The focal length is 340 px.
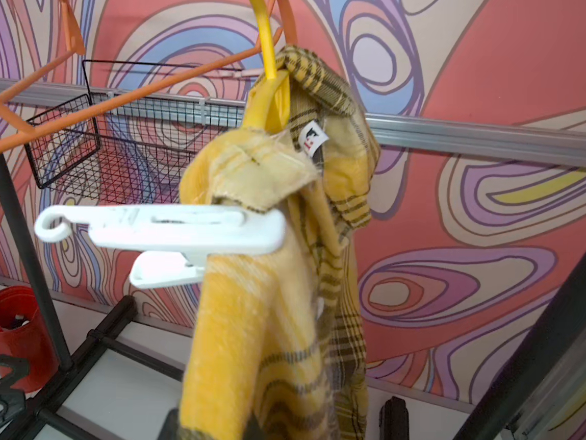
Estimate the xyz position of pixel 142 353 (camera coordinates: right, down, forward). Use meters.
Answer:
(-0.292, 0.243, 0.607)

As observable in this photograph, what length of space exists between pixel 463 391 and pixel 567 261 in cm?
28.2

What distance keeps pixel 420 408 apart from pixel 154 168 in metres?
0.628

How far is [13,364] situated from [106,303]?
0.488 metres

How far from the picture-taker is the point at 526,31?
1.505ft

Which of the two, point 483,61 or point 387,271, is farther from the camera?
point 387,271

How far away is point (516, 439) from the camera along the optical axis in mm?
685

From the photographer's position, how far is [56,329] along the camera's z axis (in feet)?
1.634

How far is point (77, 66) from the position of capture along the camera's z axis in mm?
515

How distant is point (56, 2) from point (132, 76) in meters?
0.155

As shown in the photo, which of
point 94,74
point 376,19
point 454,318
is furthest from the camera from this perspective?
point 454,318

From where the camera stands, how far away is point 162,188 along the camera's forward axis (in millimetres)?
605

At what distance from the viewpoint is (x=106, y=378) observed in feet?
1.911

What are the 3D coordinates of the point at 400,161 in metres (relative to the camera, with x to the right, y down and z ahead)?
(0.144, -0.077, 0.543)

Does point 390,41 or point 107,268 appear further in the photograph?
point 107,268

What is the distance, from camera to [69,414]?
516 mm

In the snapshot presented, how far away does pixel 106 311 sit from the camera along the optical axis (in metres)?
0.732
